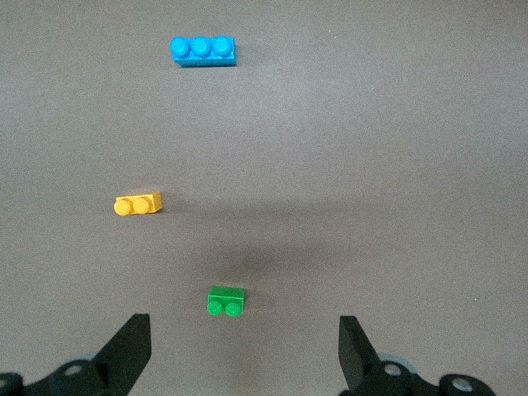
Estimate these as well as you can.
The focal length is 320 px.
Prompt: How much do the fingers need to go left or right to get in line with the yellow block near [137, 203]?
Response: Left 200 millimeters.

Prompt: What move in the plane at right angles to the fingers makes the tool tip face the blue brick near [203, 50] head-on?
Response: Left 85 millimeters / up 259 millimeters.

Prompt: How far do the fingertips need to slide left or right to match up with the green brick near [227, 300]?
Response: Left 59 millimeters.

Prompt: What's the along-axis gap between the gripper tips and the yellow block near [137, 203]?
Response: Roughly 356 millimeters.

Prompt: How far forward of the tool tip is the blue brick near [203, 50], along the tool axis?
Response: Roughly 334 millimeters.

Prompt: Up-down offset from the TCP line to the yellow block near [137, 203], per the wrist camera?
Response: Up 28 millimeters.

